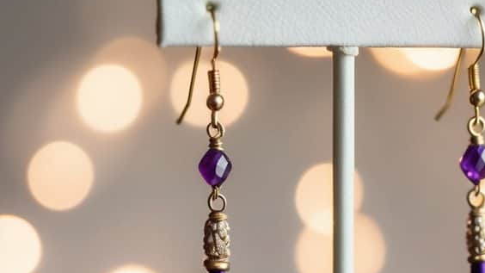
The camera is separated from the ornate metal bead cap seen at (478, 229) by 0.271 meters.
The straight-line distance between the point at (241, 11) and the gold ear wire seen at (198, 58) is 0.009 meters.
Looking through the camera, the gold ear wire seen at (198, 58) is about 0.266 meters away.
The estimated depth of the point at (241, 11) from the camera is 0.263 meters.
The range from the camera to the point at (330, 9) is 0.265 meters.
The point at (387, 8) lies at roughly 0.265 meters from the camera.
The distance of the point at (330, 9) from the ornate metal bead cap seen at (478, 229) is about 0.039 meters.
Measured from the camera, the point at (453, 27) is 0.267 meters away.
